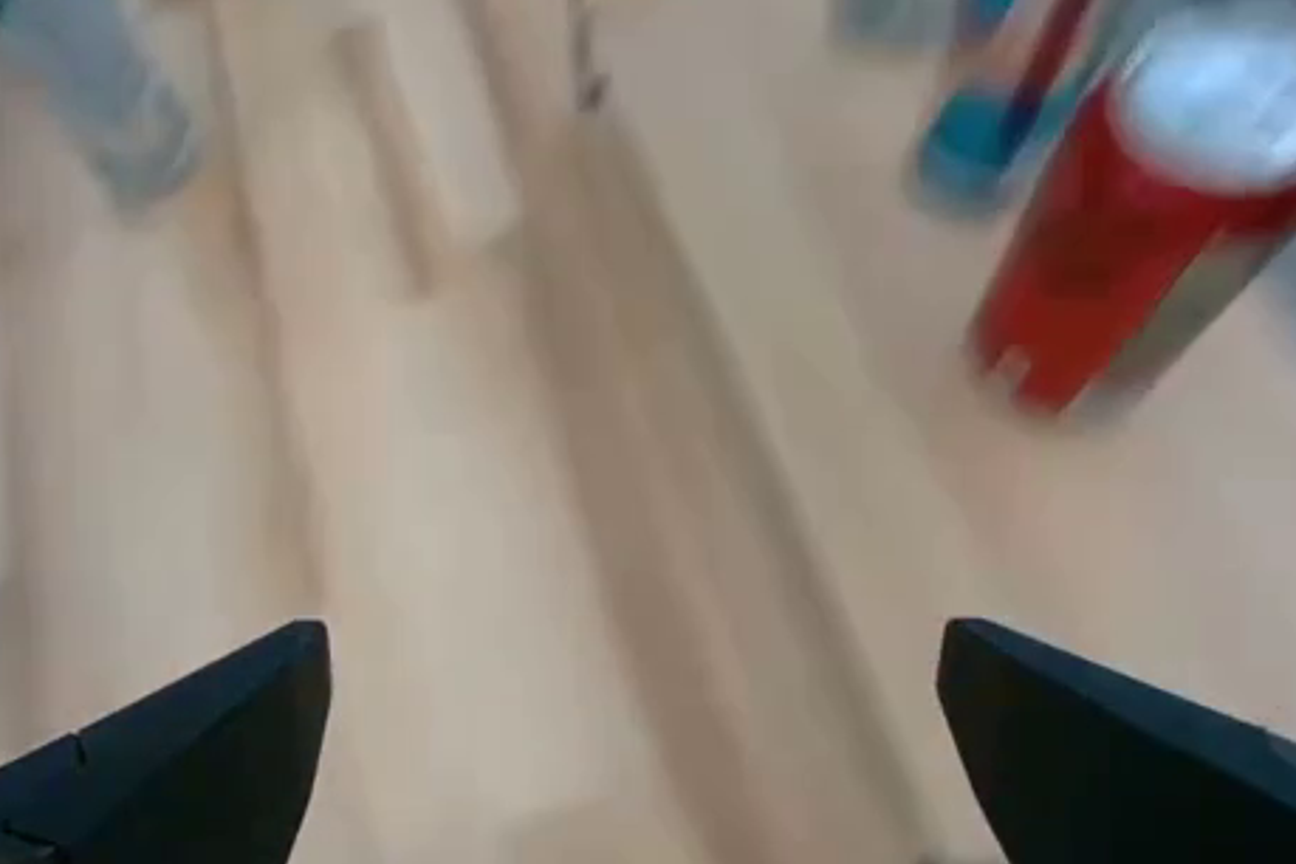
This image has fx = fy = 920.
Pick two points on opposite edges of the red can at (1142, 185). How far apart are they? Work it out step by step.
Actual span: about 6.5 cm
Opposite edges: (1073, 121), (1247, 283)
Apparent span = sqrt((1247 - 1073)^2 + (283 - 121)^2) = 238 px
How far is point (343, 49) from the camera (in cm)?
51.5
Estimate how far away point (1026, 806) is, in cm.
9.1
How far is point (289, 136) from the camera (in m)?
0.493
